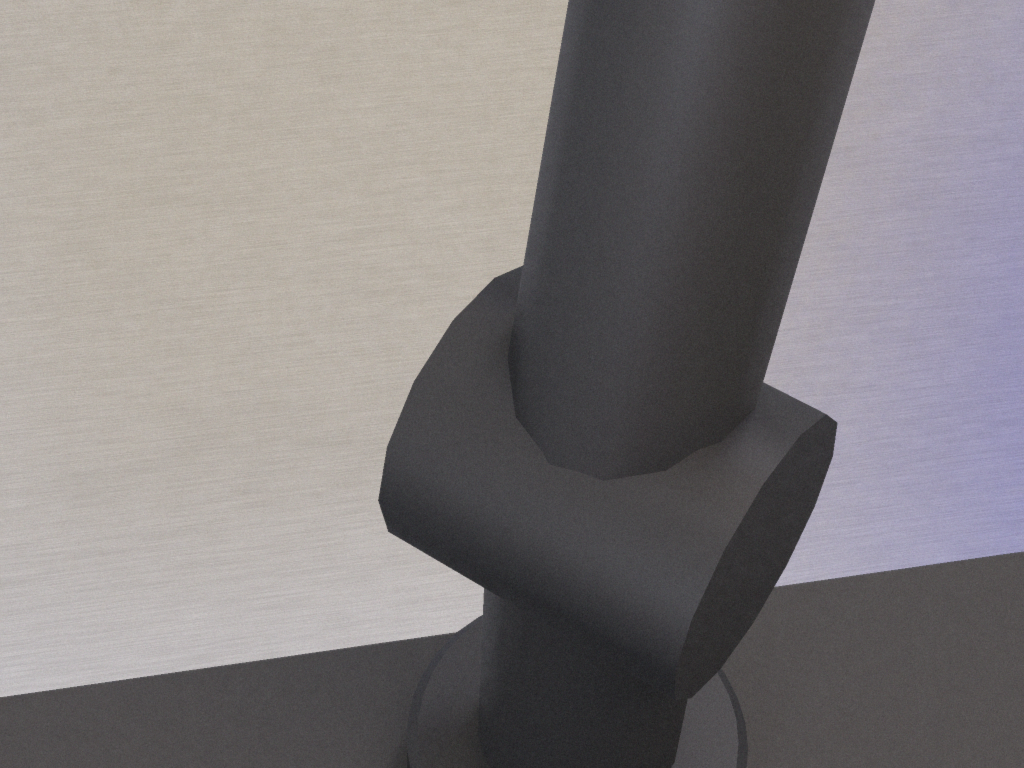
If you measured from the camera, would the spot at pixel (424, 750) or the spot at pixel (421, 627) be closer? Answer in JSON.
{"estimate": "spot at pixel (424, 750)"}
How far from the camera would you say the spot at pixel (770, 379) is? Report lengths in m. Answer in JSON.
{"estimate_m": 1.78}
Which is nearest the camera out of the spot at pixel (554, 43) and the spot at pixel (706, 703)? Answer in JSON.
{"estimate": "spot at pixel (706, 703)"}
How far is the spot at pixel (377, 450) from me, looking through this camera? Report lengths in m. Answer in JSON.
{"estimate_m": 1.70}
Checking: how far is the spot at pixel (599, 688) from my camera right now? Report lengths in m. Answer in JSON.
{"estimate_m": 0.58}
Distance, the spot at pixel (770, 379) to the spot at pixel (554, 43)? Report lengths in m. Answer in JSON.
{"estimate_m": 0.53}
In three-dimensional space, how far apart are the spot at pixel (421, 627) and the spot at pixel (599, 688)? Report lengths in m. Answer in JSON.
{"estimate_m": 1.01}
